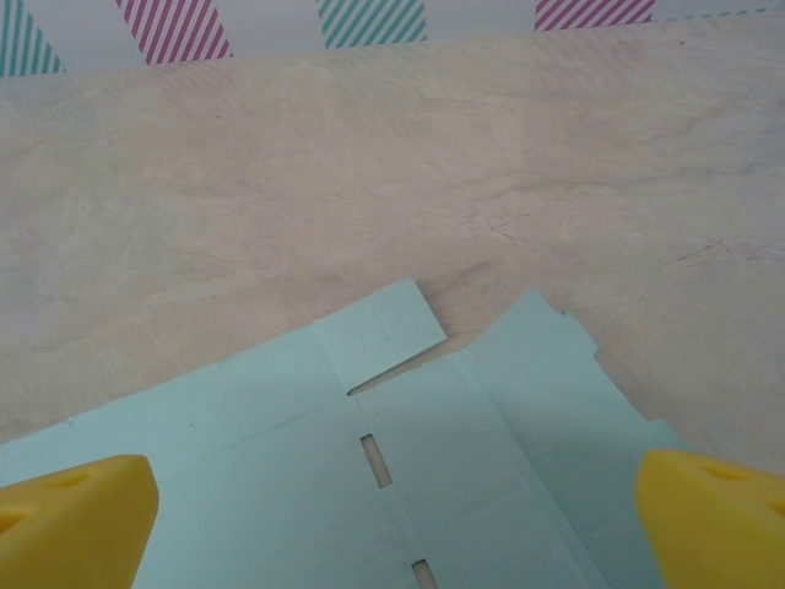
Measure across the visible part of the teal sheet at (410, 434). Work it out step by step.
True size ≈ 24.3 cm
Edges: (32, 434), (676, 434)
Size in the image = 676 - 32 = 644 px
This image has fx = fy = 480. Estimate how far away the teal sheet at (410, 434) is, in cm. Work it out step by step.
Distance = focal length · true size / size in the image = 480 · 24.3 / 644 = 18.1 cm
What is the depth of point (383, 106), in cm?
32.5
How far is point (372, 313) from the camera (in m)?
0.20
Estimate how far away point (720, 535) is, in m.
0.07
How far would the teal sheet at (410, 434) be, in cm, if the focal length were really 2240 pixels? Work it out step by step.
Distance = focal length · true size / size in the image = 2240 · 24.3 / 644 = 84.5 cm
